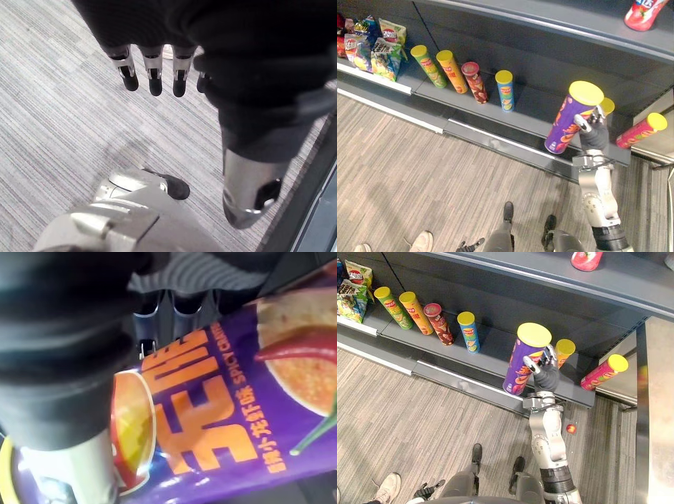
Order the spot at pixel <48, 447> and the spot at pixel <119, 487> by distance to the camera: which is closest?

the spot at pixel <48, 447>

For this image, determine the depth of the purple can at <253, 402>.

8.1 cm

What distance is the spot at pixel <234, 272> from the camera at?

7.7 cm

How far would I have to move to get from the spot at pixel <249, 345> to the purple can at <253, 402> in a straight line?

2.2 cm

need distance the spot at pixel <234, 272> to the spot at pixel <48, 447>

8.0 cm

